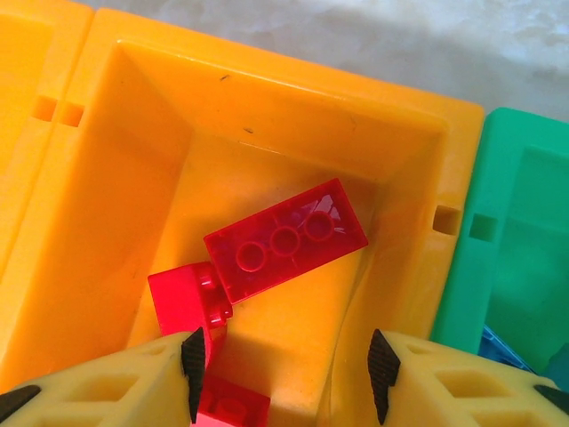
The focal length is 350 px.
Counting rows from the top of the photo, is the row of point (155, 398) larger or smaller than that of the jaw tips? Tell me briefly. The row number is larger for point (155, 398).
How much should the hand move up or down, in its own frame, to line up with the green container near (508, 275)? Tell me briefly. You'd move 25 mm down.
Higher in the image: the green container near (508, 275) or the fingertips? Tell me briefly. In the image, the green container near (508, 275) appears higher than the fingertips.
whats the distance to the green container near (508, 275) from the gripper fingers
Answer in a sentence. The green container near (508, 275) is located 129 mm from the end effector's fingertips.
